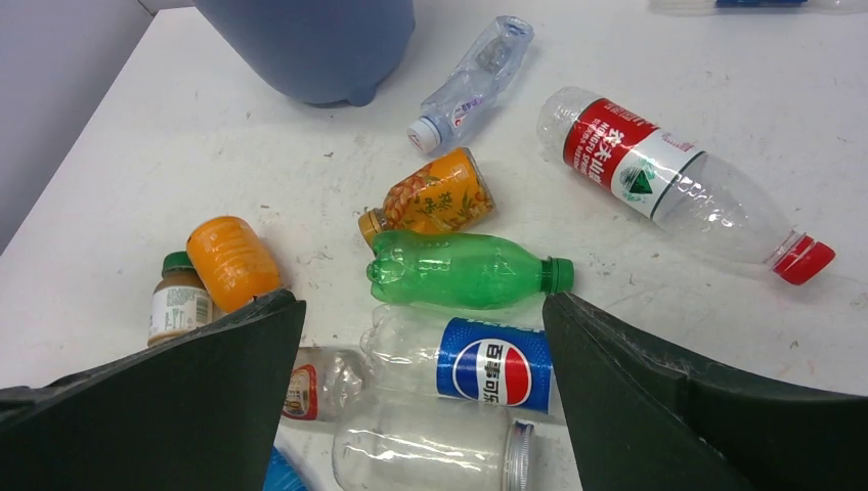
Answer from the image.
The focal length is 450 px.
**Question:** If someone who confuses left with right were asked to point at the object on the right here, which would they point at, the red cap at (809,255) or the green bottle at (453,270)?
**Answer:** the green bottle

**Question:** To find the green bottle at (453,270) in the image after spotting the orange bottle at (233,261), should I look right or left?
**Answer:** right

**Question:** Reading the objects left to right like words in a sentence, does the red cap at (809,255) come after or before the orange bottle at (233,261)?
**Answer:** after

